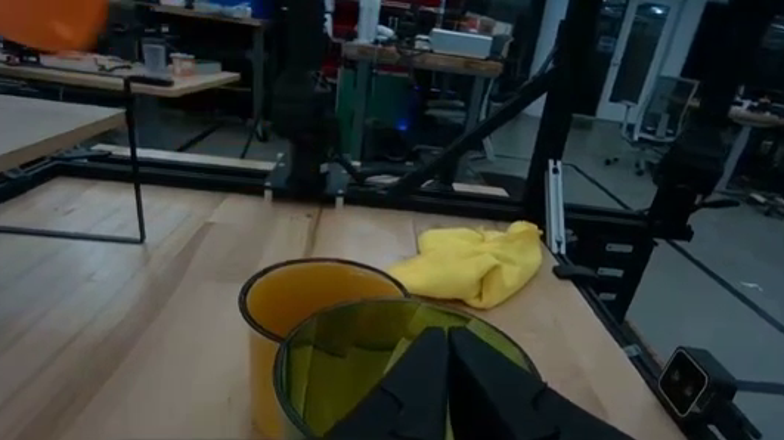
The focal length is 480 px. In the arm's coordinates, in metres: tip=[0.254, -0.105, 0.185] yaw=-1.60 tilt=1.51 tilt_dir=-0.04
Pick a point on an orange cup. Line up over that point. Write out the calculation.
Orange cup: pixel (301, 287)
Where the gripper would land: below the image
Gap right in the image ~ -0.074 m
Gap up in the image ~ 0.228 m
Image right, in the arm's axes = (cos(yaw), sin(yaw)) = (cos(-1.60), sin(-1.60)) = (-0.029, -1.000)
Image up, in the arm's axes = (-sin(yaw), cos(yaw)) = (1.000, -0.029)
Move = gap right * image right + gap up * image up = -0.074 * (-0.029, -1.000) + 0.228 * (1.000, -0.029) = (0.230, 0.067) m
Goal = tip + move = (0.254, -0.105) + (0.230, 0.067) = (0.484, -0.038) m
Length of the move = sqrt(0.230**2 + 0.067**2) = 0.240 m
Lined up before moving (within 0.02 m)? 0.240 >= 0.02, so no
